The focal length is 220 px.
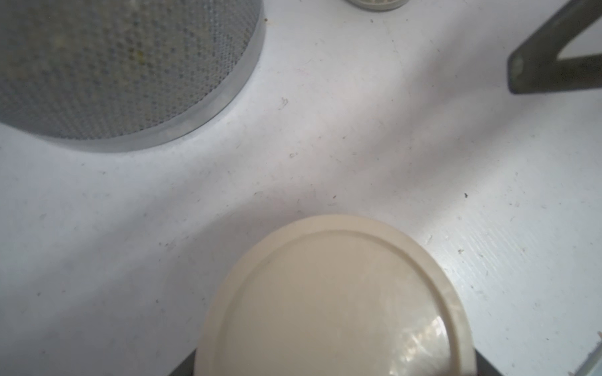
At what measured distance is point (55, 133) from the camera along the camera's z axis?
0.129m

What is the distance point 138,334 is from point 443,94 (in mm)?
248

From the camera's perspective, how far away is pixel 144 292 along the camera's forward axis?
137mm

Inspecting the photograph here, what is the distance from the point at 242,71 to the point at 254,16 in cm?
3.1

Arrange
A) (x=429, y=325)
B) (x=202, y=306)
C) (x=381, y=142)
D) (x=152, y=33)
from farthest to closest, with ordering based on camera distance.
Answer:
1. (x=381, y=142)
2. (x=202, y=306)
3. (x=152, y=33)
4. (x=429, y=325)

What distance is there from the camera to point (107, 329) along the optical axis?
0.436ft

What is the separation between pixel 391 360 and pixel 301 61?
176 mm

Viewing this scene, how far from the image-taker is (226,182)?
5.95 inches

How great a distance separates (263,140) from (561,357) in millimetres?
235

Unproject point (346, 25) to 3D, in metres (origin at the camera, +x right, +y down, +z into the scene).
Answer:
(0.037, -0.119, 0.177)

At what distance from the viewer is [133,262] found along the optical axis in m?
0.141

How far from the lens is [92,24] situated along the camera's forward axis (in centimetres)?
8.7

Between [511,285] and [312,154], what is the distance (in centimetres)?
15.5

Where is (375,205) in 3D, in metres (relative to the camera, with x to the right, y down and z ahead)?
(0.051, 0.011, 0.146)

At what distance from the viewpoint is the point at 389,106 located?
0.161 metres

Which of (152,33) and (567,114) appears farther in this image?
(567,114)

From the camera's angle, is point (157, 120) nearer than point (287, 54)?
Yes

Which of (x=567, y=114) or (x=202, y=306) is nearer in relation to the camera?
(x=202, y=306)

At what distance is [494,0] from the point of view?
182 mm

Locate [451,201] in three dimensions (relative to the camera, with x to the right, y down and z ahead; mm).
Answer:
(104, 9, 146)

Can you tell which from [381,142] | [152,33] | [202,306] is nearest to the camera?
[152,33]

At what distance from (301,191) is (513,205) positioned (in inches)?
5.87

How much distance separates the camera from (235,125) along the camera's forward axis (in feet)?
0.525
